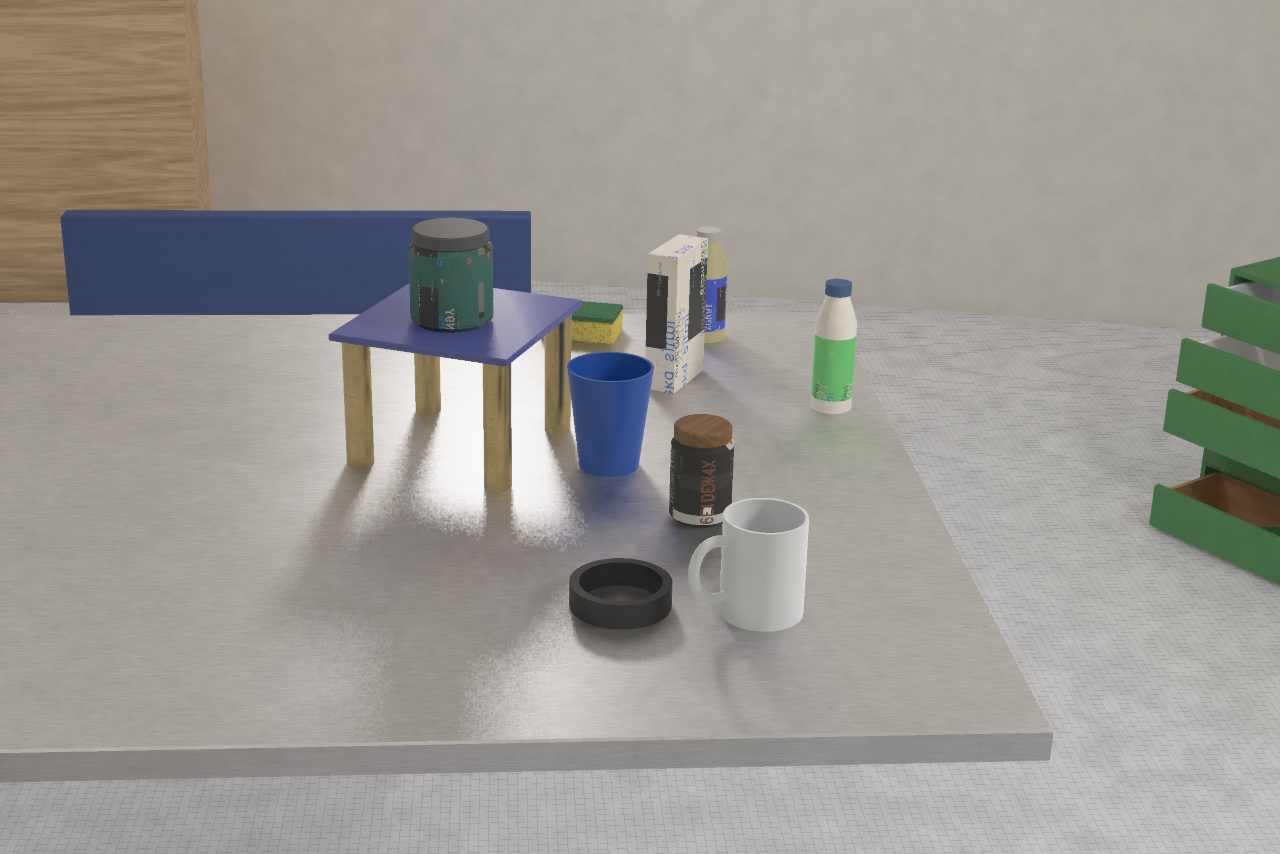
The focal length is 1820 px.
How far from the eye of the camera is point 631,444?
1.911 m

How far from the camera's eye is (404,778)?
2483 millimetres

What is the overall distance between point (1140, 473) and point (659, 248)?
5.581 feet

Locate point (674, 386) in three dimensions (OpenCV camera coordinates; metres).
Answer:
(0.041, -0.048, 2.143)

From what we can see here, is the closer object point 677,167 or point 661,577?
point 661,577

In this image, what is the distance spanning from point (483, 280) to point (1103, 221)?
105.96 inches

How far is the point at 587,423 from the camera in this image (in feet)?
6.223

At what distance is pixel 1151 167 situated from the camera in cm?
417.5

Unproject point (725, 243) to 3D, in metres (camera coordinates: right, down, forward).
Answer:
(0.207, -0.445, 4.419)

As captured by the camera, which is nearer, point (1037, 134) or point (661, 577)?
point (661, 577)

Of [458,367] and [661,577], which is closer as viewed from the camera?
[661,577]

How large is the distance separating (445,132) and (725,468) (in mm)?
2811

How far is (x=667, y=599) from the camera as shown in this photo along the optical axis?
163.1 centimetres

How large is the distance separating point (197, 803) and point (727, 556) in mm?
1115

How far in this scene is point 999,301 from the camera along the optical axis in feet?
14.286

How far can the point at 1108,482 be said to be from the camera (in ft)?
11.349

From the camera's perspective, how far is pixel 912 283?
4.375 m
